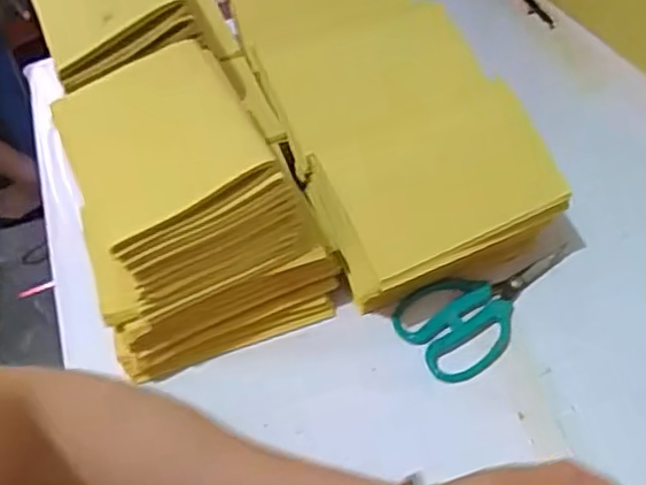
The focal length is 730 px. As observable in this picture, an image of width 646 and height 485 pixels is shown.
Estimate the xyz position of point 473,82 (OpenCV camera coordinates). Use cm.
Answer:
(12.1, -12.8, 58.6)

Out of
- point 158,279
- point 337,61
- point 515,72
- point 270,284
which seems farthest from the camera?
point 515,72

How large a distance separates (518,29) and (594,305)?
37.2 cm

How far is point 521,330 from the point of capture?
553mm

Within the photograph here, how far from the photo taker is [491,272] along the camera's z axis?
0.580 meters

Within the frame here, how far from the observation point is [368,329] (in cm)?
56.9

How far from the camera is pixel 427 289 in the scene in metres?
0.581

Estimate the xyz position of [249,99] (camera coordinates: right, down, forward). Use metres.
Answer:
(-0.064, -0.125, 0.654)

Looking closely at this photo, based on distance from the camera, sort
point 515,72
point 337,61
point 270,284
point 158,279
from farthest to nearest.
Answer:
point 515,72, point 337,61, point 270,284, point 158,279

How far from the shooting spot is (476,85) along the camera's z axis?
58.3 centimetres

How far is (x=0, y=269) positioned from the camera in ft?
6.079

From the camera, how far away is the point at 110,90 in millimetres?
559

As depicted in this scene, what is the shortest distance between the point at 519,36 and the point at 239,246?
1.528 feet

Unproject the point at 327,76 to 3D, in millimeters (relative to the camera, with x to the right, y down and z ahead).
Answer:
(5, -143, 639)

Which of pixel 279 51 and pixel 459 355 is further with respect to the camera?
pixel 279 51

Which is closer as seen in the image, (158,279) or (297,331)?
(158,279)

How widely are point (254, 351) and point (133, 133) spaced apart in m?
0.194

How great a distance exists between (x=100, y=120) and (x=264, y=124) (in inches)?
5.56

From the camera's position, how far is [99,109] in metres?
0.566

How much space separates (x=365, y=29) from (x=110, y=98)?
0.220 metres

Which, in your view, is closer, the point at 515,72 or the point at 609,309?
the point at 609,309

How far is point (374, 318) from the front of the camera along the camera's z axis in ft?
1.876
